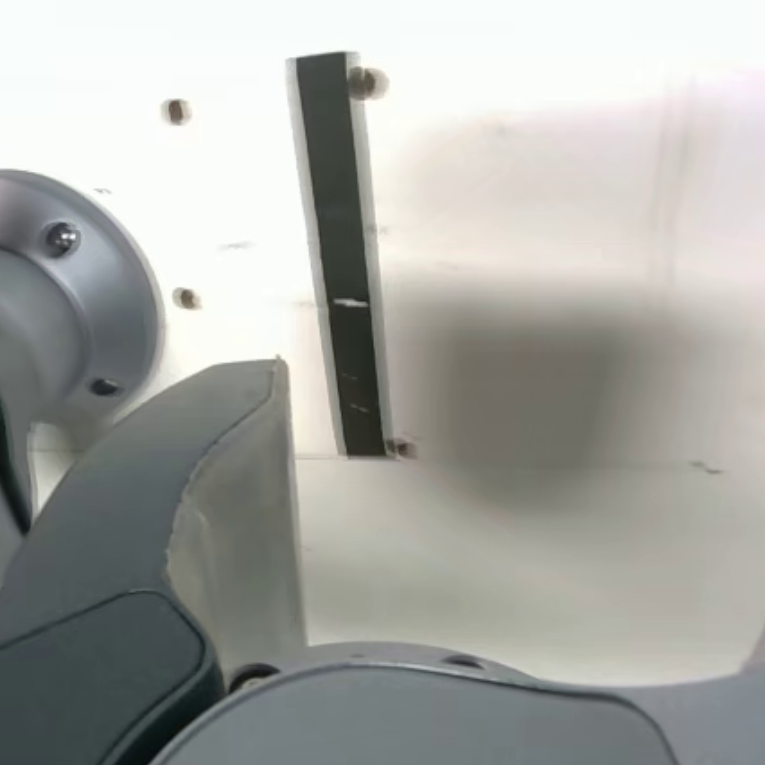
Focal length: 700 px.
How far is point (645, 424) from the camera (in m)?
0.254
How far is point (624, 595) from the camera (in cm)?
29.9
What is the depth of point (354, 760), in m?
0.054
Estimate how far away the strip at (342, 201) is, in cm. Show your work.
Physical span ~ 14.8 cm
Edges: (328, 52), (366, 456)
Span in the image = sqrt((366 - 328)**2 + (456 - 52)**2) = 406 px
Depth = focal length * physical span / span in the image = 700 * 14.8 / 406 = 25.5 cm
